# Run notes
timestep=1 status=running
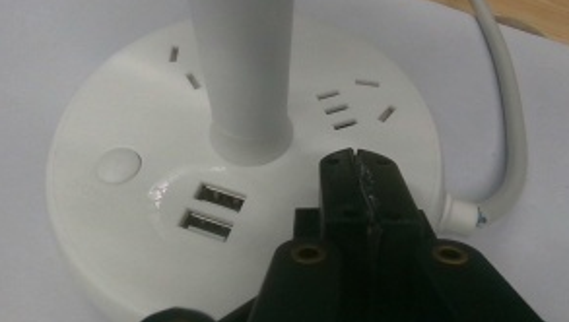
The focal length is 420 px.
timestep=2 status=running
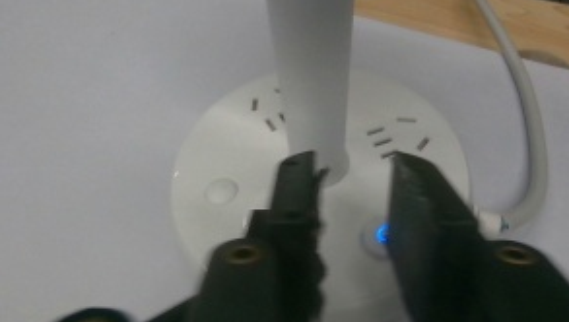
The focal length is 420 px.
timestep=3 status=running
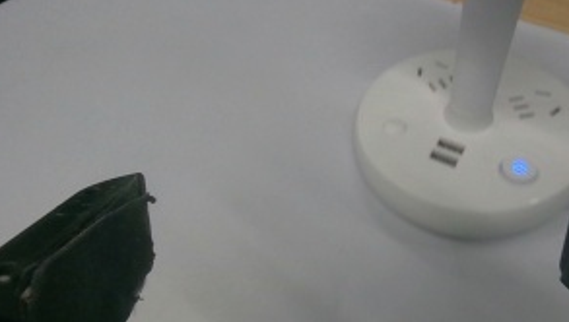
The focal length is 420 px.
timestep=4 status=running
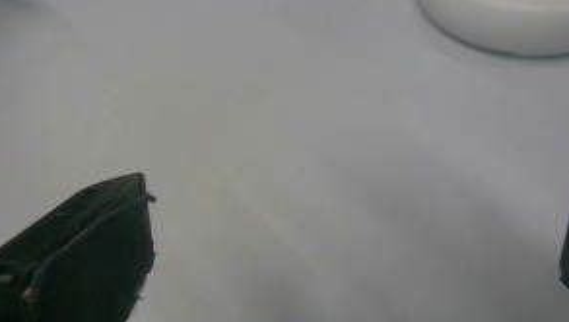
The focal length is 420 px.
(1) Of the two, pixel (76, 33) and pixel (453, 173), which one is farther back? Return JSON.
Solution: {"estimate": "pixel (76, 33)"}
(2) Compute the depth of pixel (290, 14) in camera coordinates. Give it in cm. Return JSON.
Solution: {"estimate_cm": 26}
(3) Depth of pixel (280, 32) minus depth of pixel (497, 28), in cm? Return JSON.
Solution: {"estimate_cm": 6}
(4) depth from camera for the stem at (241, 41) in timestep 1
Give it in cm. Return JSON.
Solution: {"estimate_cm": 9}
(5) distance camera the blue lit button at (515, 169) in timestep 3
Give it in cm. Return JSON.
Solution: {"estimate_cm": 19}
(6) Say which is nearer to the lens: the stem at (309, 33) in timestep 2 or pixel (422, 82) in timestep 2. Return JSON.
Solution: {"estimate": "stem at (309, 33) in timestep 2"}
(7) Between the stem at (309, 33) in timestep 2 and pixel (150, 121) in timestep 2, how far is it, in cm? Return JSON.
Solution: {"estimate_cm": 14}
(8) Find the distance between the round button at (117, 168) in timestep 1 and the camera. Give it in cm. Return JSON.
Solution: {"estimate_cm": 12}
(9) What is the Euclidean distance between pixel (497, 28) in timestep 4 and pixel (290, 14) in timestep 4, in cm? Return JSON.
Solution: {"estimate_cm": 12}
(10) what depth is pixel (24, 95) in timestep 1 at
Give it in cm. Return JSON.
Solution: {"estimate_cm": 17}
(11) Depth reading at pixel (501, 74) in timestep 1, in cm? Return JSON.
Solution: {"estimate_cm": 18}
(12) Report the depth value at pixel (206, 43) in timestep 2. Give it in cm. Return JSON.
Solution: {"estimate_cm": 26}
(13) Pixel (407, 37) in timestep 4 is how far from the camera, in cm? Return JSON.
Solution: {"estimate_cm": 23}
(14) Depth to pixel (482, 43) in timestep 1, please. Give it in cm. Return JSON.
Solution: {"estimate_cm": 20}
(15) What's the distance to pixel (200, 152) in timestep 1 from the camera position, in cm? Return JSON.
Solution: {"estimate_cm": 12}
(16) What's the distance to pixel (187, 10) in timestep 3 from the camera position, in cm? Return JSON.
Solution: {"estimate_cm": 38}
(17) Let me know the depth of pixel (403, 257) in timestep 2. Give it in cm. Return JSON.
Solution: {"estimate_cm": 9}
